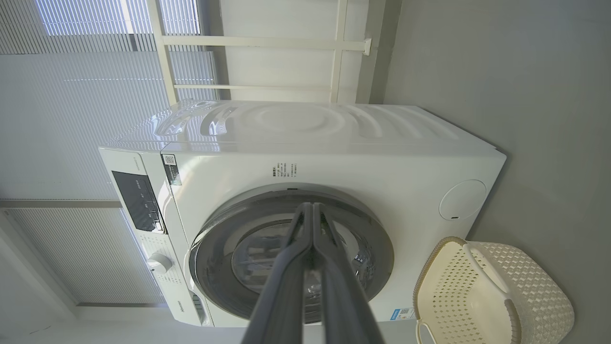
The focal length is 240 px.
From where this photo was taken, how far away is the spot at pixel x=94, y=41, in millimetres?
1035 millimetres.
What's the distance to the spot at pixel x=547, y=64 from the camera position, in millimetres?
367 millimetres.
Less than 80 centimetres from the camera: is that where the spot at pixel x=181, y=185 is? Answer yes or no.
Yes.
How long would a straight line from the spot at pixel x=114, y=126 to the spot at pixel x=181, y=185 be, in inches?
45.0 inches.
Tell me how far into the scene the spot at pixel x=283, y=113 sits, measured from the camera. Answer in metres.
0.615 metres.
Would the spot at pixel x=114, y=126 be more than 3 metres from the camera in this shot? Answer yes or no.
No.
